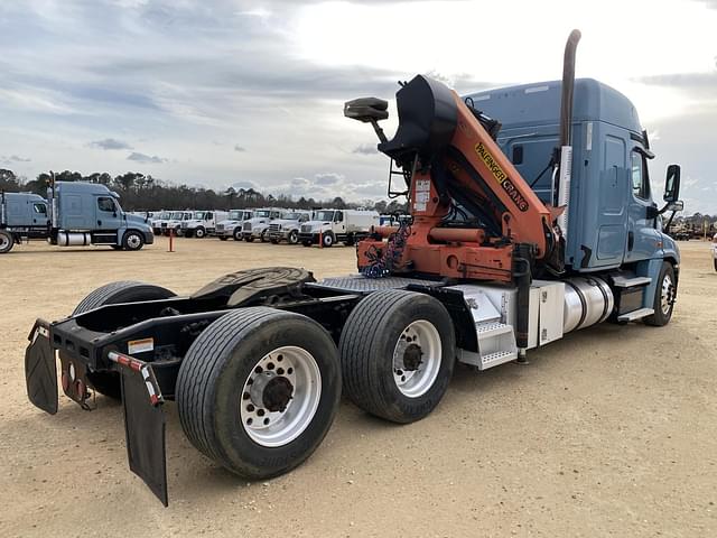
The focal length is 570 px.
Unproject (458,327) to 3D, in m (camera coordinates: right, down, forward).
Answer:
(0.90, 0.53, 5.11)

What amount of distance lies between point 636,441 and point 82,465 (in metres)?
3.85

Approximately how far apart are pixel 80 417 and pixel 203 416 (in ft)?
6.22

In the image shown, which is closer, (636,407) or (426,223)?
(636,407)

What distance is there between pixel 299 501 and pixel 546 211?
12.7 feet

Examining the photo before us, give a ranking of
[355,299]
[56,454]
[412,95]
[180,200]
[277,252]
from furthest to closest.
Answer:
[180,200] → [277,252] → [412,95] → [355,299] → [56,454]

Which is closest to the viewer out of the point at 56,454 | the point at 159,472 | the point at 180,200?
the point at 159,472

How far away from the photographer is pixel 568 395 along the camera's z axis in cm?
521

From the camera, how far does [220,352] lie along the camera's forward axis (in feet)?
10.6

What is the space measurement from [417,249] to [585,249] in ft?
6.43

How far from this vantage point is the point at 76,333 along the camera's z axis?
3707 millimetres

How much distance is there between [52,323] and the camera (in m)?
3.99

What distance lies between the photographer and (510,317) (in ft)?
18.0

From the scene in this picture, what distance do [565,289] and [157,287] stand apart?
14.3 ft

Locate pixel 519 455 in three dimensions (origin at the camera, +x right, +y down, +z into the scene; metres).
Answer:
(1.10, 1.27, 3.88)

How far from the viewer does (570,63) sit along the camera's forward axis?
19.5 ft

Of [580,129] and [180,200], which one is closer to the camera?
[580,129]

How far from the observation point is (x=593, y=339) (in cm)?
754

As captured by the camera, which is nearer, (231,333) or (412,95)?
(231,333)

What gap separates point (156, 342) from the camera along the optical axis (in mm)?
3646

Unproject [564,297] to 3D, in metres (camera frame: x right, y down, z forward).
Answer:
(2.25, 0.31, 6.22)

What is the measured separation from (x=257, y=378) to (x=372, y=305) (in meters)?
1.18

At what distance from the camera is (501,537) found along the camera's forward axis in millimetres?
2900
